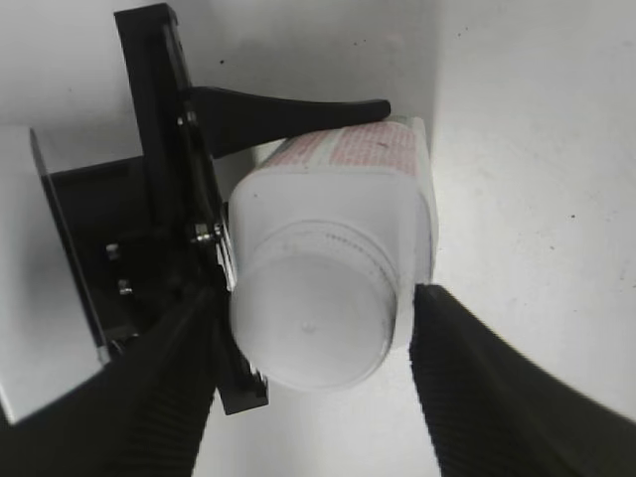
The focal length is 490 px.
Need the closer of pixel (234, 431) and pixel (609, 352) to the camera.
pixel (609, 352)

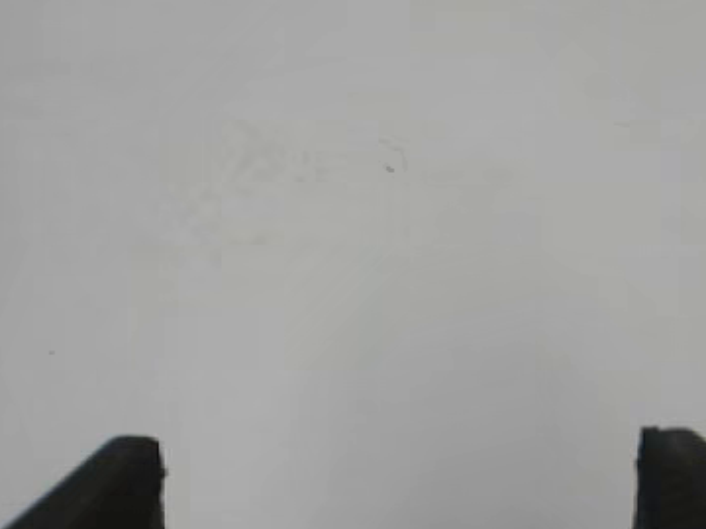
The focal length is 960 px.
Need the closer of pixel (108, 106) and pixel (448, 336) to the camera.
pixel (448, 336)

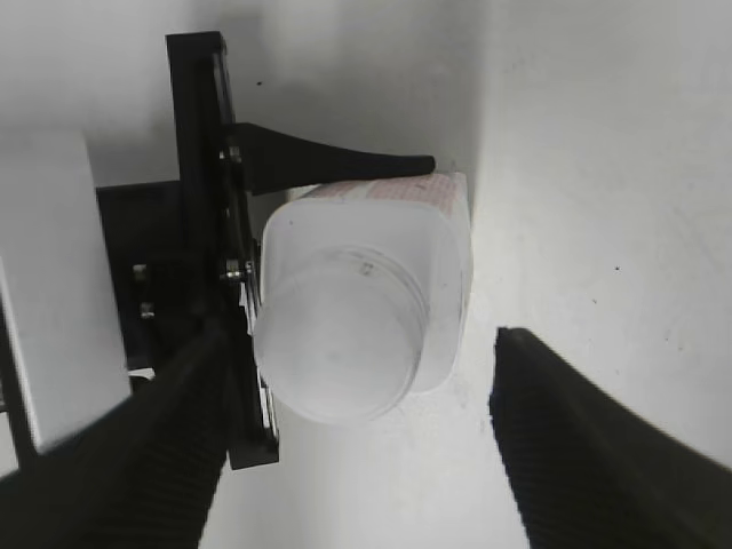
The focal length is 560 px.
Need the closer of pixel (145, 252) and pixel (707, 406) to the camera.
pixel (145, 252)

